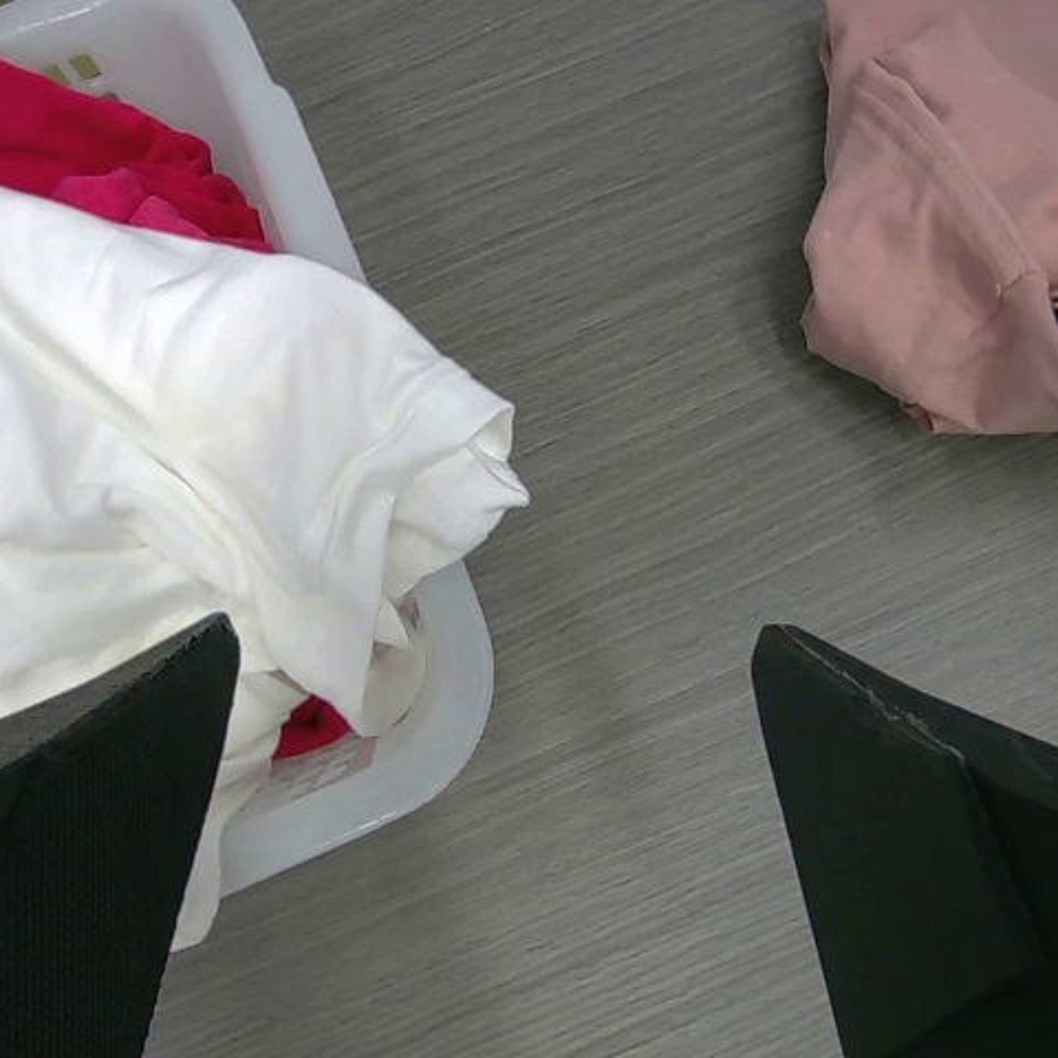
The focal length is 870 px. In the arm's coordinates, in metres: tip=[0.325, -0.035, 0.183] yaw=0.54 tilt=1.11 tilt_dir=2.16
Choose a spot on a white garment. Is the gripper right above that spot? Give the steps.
White garment: at (102, 435)
Spot straight below the gripper: (550, 691)
Gap right in the image ≈ -0.104 m
Gap up in the image ≈ 0.056 m
Image right, in the arm's axes = (cos(yaw), sin(yaw)) = (cos(0.54), sin(0.54)) = (0.858, 0.514)
Image up, in the arm's axes = (-sin(yaw), cos(yaw)) = (-0.514, 0.858)
Move = gap right × image right + gap up × image up = -0.104 × (0.858, 0.514) + 0.056 × (-0.514, 0.858) = (-0.118, -0.005) m
Target = tip + move = (0.325, -0.035) + (-0.118, -0.005) = (0.207, -0.040) m
Length of the move = √((-0.118)² + (-0.005)²) = 0.118 m
Lined up (within 0.02 m)? 0.118 ≥ 0.02, so no
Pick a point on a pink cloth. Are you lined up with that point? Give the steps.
Pink cloth: at (1017, 232)
Spot straight below the gripper: (550, 691)
Gap right in the image ≈ 0.151 m
Gap up in the image ≈ 0.138 m
Image right, in the arm's axes = (cos(yaw), sin(yaw)) = (cos(0.54), sin(0.54)) = (0.858, 0.514)
Image up, in the arm's axes = (-sin(yaw), cos(yaw)) = (-0.514, 0.858)
Move = gap right × image right + gap up × image up = 0.151 × (0.858, 0.514) + 0.138 × (-0.514, 0.858) = (0.059, 0.196) m
Target = tip + move = (0.325, -0.035) + (0.059, 0.196) = (0.384, 0.161) m
Length of the move = √(0.059² + 0.196²) = 0.205 m
Lined up (within 0.02 m)? 0.205 ≥ 0.02, so no
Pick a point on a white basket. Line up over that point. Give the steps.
White basket: at (179, 60)
Spot straight below the gripper: (550, 691)
Gap right in the image ≈ -0.109 m
Gap up in the image ≈ 0.189 m
Image right, in the arm's axes = (cos(yaw), sin(yaw)) = (cos(0.54), sin(0.54)) = (0.858, 0.514)
Image up, in the arm's axes = (-sin(yaw), cos(yaw)) = (-0.514, 0.858)
Move = gap right × image right + gap up × image up = -0.109 × (0.858, 0.514) + 0.189 × (-0.514, 0.858) = (-0.191, 0.106) m
Target = tip + move = (0.325, -0.035) + (-0.191, 0.106) = (0.134, 0.071) m
Length of the move = √((-0.191)² + 0.106²) = 0.218 m
Lined up to begin with (within 0.02 m)? 0.218 ≥ 0.02, so no
